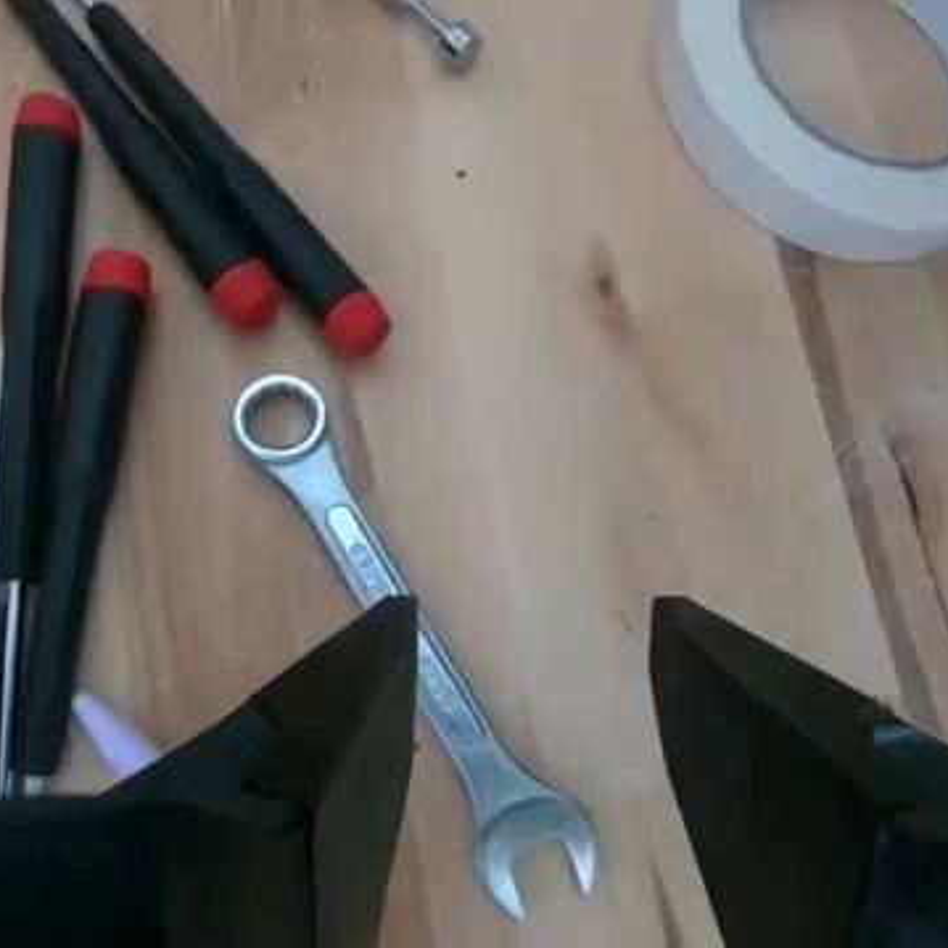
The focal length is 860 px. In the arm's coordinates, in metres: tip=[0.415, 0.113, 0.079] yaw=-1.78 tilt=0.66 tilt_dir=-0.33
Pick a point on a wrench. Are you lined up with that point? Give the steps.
Wrench: at (524, 814)
Where the gripper would land, going straight down: (469, 669)
Error right in the picture ≈ 0.012 m
Error up in the picture ≈ -0.030 m
Picture right, in the arm's axes = (cos(yaw), sin(yaw)) = (cos(-1.78), sin(-1.78)) = (-0.208, -0.978)
Picture up, in the arm's axes = (-sin(yaw), cos(yaw)) = (0.978, -0.208)
Move = error right × picture right + error up × picture up = 0.012 × (-0.208, -0.978) + (-0.030) × (0.978, -0.208) = (-0.032, -0.005) m
Goal = tip + move = (0.415, 0.113) + (-0.032, -0.005) = (0.383, 0.108) m
Length of the move = √((-0.032)² + (-0.005)²) = 0.032 m
Lined up (within 0.02 m)? 0.032 ≥ 0.02, so no
